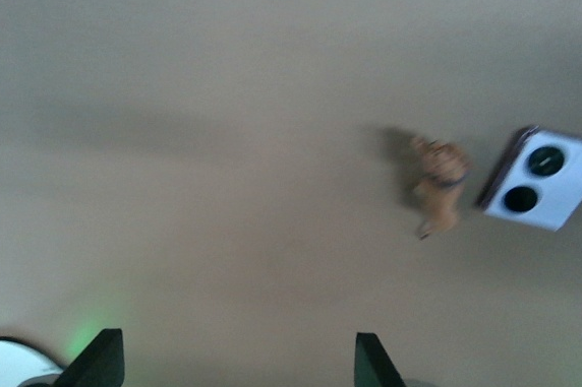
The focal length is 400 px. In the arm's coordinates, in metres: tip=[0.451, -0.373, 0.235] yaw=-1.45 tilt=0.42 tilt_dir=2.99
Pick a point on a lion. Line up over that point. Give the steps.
Lion: pixel (439, 183)
Going straight down, the gripper lands at: (283, 151)
Error right in the picture ≈ 0.126 m
Error up in the picture ≈ 0.002 m
Picture right, in the arm's axes = (cos(yaw), sin(yaw)) = (cos(-1.45), sin(-1.45)) = (0.121, -0.993)
Picture up, in the arm's axes = (-sin(yaw), cos(yaw)) = (0.993, 0.121)
Move = error right × picture right + error up × picture up = 0.126 × (0.121, -0.993) + 0.002 × (0.993, 0.121) = (0.017, -0.125) m
New position = tip + move = (0.451, -0.373) + (0.017, -0.125) = (0.468, -0.498) m
Distance to move = √(0.017² + (-0.125)²) = 0.126 m
Lined up already (within 0.02 m)? 0.126 ≥ 0.02, so no
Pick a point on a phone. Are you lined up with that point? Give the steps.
Phone: pixel (538, 177)
Going straight down, the gripper lands at: (283, 151)
Error right in the picture ≈ 0.226 m
Error up in the picture ≈ -0.009 m
Picture right, in the arm's axes = (cos(yaw), sin(yaw)) = (cos(-1.45), sin(-1.45)) = (0.121, -0.993)
Picture up, in the arm's axes = (-sin(yaw), cos(yaw)) = (0.993, 0.121)
Move = error right × picture right + error up × picture up = 0.226 × (0.121, -0.993) + (-0.009) × (0.993, 0.121) = (0.018, -0.226) m
New position = tip + move = (0.451, -0.373) + (0.018, -0.226) = (0.469, -0.599) m
Distance to move = √(0.018² + (-0.226)²) = 0.227 m
Lined up (within 0.02 m)? 0.227 ≥ 0.02, so no
